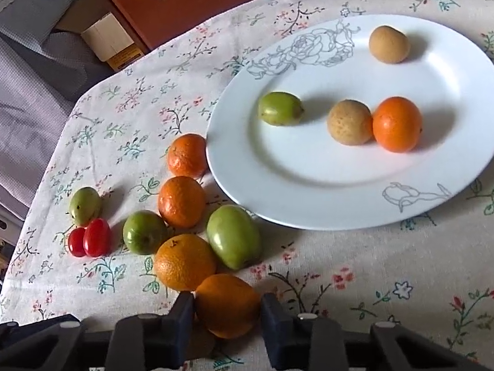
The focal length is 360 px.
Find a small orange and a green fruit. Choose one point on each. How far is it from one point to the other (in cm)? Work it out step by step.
Small orange: at (396, 124), depth ≈ 16.3 cm
Green fruit: at (234, 237), depth ≈ 18.5 cm
Offset across the image ≈ 10.1 cm
Depth offset = 18.5 − 16.3 = 2.2 cm
Straight-line distance = √(offset across the image² + depth offset²) = √(10.1² + 2.2²) = 10.3 cm
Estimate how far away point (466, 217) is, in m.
0.146
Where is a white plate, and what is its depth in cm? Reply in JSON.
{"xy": [292, 176], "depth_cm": 20.6}
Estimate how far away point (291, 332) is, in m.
0.100
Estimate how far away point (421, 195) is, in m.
0.151
